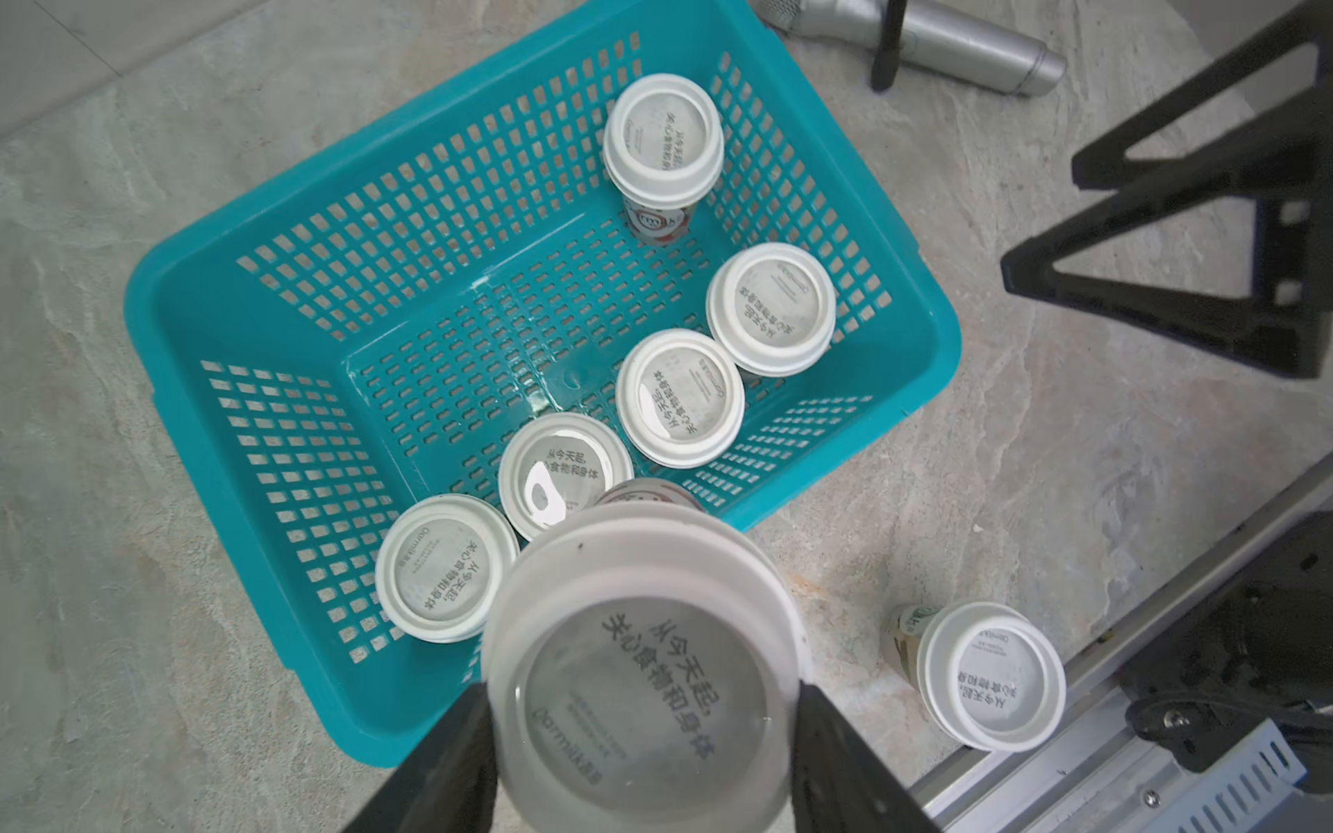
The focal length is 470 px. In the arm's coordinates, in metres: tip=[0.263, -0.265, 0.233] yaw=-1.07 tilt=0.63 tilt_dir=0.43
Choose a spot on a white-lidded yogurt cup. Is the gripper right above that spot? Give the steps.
White-lidded yogurt cup: at (643, 620)
Going straight down, the gripper lands at: (649, 698)
Gap right in the image: about -0.003 m
Gap up in the image: about 0.016 m
Image right, in the arm's axes = (cos(yaw), sin(yaw)) = (cos(-1.07), sin(-1.07)) = (0.480, -0.877)
Image up, in the arm's axes = (-sin(yaw), cos(yaw)) = (0.877, 0.480)
Move = gap right * image right + gap up * image up = -0.003 * (0.480, -0.877) + 0.016 * (0.877, 0.480) = (0.013, 0.010) m
Goal = tip + move = (0.263, -0.265) + (0.013, 0.010) = (0.276, -0.255) m
Distance to move = sqrt(0.013^2 + 0.010^2) = 0.016 m
Lined up (within 0.02 m)? 0.016 < 0.02, so yes
